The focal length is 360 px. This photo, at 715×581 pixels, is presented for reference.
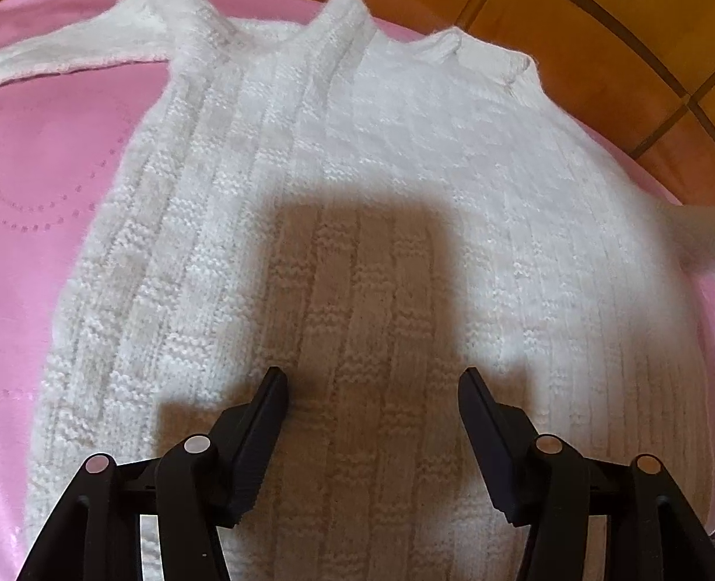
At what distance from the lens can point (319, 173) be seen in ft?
0.60

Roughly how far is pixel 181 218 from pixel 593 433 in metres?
0.24

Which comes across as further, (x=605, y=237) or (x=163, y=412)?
(x=605, y=237)

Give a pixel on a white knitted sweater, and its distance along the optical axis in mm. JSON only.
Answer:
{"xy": [375, 177], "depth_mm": 194}

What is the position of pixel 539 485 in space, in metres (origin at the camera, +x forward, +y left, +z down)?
(0.067, -0.042, 0.046)

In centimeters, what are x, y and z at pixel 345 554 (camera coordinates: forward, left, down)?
(11.0, 0.6, 10.1)

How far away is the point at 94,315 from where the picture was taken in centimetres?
11.6

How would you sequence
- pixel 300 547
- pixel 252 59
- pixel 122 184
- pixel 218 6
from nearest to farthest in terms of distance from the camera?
pixel 300 547, pixel 122 184, pixel 252 59, pixel 218 6

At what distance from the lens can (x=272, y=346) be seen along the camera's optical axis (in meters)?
0.14

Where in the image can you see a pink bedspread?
(7, 259)

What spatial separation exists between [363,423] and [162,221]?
123 millimetres

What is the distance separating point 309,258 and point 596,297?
7.46 inches

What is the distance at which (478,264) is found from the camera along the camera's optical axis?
0.19 metres

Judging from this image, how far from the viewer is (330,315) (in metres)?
0.15

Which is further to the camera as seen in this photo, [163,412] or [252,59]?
[252,59]

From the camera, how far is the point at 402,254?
6.89 inches

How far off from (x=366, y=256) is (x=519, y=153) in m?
0.18

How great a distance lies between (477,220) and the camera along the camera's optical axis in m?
0.20

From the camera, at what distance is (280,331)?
0.14 m
